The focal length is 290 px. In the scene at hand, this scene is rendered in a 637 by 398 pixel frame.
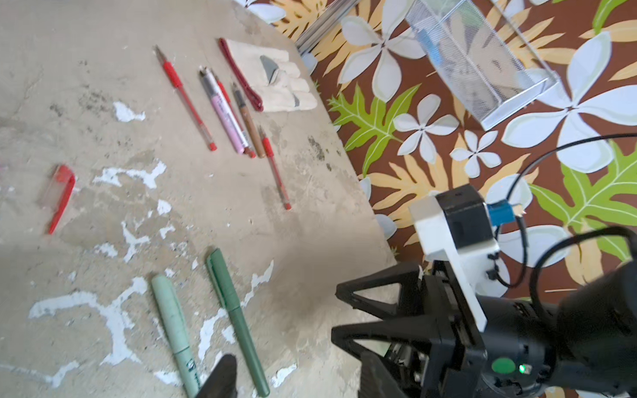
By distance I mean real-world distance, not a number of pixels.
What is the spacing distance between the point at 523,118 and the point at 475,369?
1.959ft

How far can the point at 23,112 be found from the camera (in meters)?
0.205

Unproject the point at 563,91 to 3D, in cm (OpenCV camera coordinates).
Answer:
(46.8, -19.2, 59.9)

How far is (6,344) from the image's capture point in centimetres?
14.9

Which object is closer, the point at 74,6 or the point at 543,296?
the point at 74,6

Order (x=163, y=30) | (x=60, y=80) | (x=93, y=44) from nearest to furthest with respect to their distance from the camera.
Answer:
1. (x=60, y=80)
2. (x=93, y=44)
3. (x=163, y=30)

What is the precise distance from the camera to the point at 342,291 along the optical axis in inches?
10.80

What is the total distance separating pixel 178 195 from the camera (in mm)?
285

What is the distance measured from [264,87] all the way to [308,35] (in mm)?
421

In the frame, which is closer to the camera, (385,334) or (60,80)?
(385,334)

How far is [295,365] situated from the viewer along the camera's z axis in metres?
0.313

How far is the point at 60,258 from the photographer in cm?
18.6

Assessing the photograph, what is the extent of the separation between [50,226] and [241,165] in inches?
8.73

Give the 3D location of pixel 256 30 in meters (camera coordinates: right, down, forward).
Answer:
(-0.135, -0.339, 0.630)

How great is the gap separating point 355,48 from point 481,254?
0.740m

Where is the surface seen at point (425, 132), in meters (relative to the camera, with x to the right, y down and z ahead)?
(0.254, -0.148, 0.727)

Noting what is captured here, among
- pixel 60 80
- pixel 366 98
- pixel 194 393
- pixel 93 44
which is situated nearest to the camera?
pixel 194 393

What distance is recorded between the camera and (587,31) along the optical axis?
1.901 feet

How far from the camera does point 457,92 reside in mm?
607

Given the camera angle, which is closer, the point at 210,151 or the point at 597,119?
the point at 210,151

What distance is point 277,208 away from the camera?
1.354ft

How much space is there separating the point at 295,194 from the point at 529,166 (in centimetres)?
48.4

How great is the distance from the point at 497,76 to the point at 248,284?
2.151 feet
